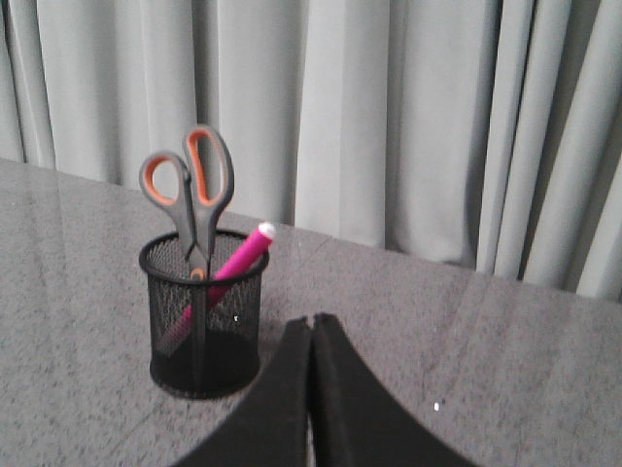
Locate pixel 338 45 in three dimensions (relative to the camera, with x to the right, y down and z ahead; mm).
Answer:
(27, -201, 540)

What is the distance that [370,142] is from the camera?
1.869 feet

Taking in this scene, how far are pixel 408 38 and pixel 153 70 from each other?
33.3 cm

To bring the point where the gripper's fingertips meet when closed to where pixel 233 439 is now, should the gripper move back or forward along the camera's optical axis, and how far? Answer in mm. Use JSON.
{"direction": "back", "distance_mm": 51}

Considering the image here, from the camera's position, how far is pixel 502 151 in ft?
1.73

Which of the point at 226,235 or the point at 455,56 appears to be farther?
the point at 455,56

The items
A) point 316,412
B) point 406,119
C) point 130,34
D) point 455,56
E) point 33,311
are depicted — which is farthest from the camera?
point 130,34

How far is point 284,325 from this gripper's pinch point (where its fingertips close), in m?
0.32

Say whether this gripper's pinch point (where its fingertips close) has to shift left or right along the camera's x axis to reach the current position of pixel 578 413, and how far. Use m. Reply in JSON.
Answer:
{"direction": "right", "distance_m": 0.196}

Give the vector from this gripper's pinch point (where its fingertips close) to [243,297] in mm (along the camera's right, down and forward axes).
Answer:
(-49, 18, 207)

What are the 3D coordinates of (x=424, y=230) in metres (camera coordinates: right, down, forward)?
(0.143, 0.008, 0.619)

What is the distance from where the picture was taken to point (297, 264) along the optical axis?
0.54m

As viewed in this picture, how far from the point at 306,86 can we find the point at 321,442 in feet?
1.79

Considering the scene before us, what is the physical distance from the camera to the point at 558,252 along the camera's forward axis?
1.827 feet

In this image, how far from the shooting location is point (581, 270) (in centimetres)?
55.7

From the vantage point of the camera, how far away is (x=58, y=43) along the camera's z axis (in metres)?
0.69

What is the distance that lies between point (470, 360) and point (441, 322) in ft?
0.19

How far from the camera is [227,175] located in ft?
1.17

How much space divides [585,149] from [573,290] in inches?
6.65

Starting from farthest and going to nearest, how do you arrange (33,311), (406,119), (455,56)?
(406,119), (455,56), (33,311)

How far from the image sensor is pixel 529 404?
1.189ft

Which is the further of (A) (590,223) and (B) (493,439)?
(A) (590,223)

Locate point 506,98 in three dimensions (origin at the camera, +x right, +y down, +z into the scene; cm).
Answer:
(20.5, -13.3, 51.1)

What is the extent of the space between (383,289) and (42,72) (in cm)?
61.2

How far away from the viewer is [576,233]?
0.55 meters

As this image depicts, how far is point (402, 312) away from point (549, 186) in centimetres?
23.1

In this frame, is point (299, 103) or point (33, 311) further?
point (299, 103)
